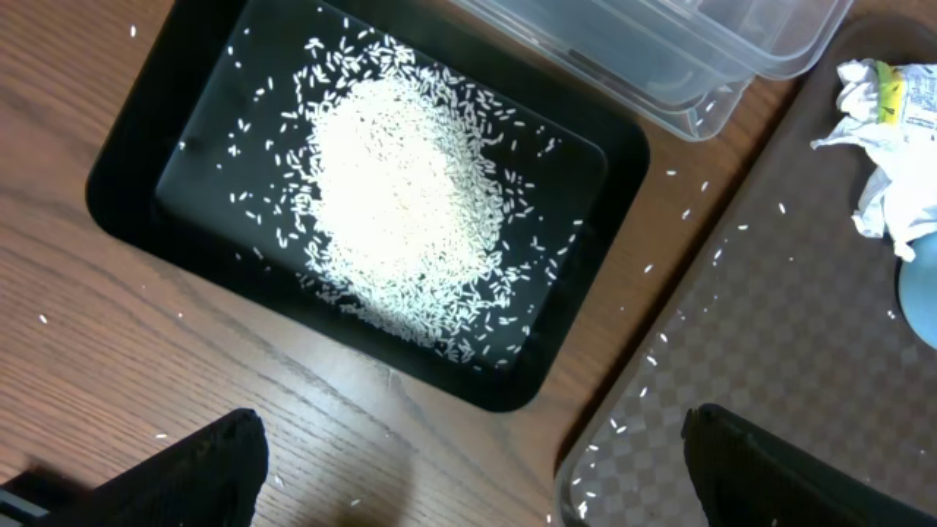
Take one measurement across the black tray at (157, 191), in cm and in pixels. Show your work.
Real size ≈ 27.9 cm
Edge pixels: (147, 63), (595, 273)
Size in the image = sqrt((595 - 147)^2 + (273 - 63)^2) = 495 px
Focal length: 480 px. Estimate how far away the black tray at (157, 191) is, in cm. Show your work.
Distance = focal length * real size / size in the image = 480 * 27.9 / 495 = 27.1 cm
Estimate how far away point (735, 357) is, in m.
0.319
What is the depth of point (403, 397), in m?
0.307
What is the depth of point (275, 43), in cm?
28.9
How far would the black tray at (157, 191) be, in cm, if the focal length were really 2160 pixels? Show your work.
Distance = focal length * real size / size in the image = 2160 * 27.9 / 495 = 121.7 cm
